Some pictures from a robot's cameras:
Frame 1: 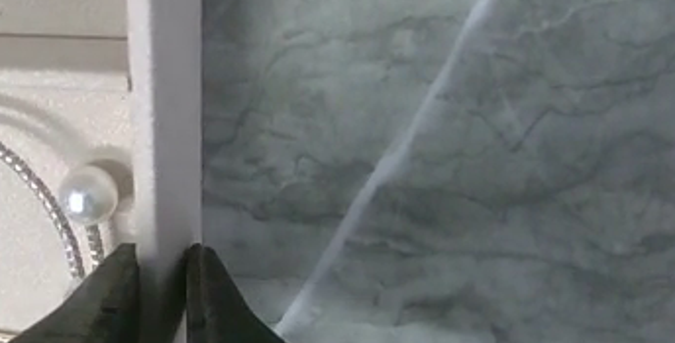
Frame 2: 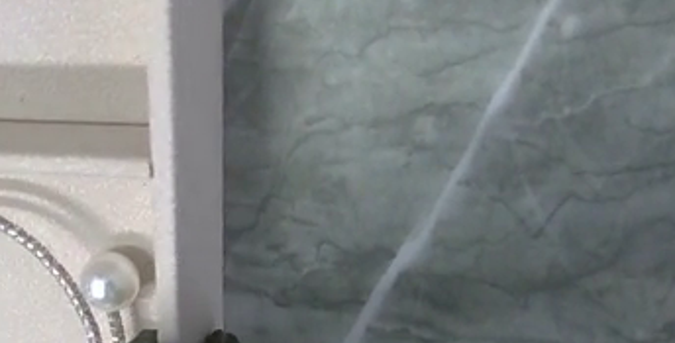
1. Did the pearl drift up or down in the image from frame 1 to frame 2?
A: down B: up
A
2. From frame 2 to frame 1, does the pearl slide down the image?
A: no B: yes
A
